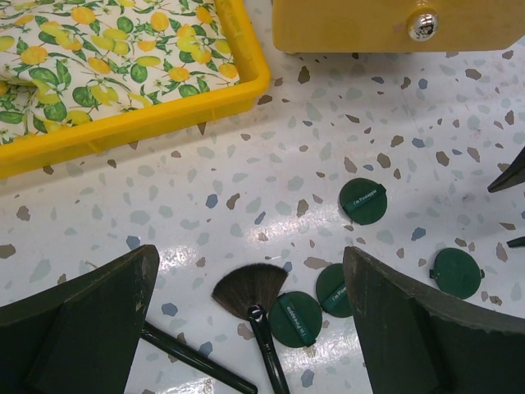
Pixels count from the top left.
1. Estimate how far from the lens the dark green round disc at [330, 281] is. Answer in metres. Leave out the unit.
0.320
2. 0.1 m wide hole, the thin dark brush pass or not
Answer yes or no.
yes
